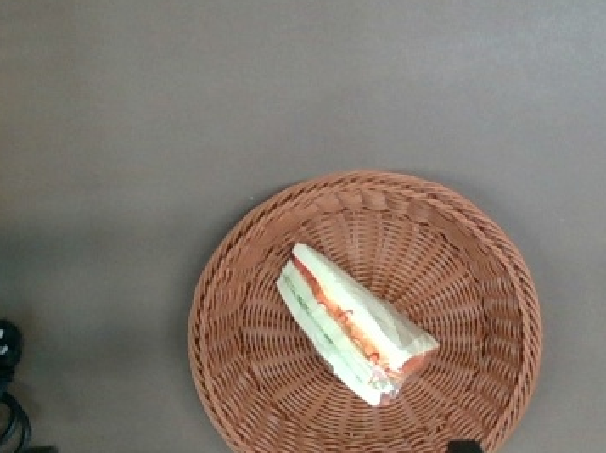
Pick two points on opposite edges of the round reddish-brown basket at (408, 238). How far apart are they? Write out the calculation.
Real size ≈ 29.3 cm
Edges: (221, 432), (507, 239)
Size in the image = √((507 − 221)² + (432 − 239)²) = 345 px
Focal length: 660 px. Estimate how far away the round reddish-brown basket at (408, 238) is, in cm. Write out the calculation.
Distance from the camera = focal length × real size ÷ size in the image = 660 × 29.3 ÷ 345 = 56.1 cm
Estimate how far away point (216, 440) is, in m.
0.629
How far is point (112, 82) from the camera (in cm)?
57.0
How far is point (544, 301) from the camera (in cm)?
60.1
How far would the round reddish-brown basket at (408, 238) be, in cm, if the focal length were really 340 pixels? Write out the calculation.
Distance from the camera = focal length × real size ÷ size in the image = 340 × 29.3 ÷ 345 = 28.9 cm
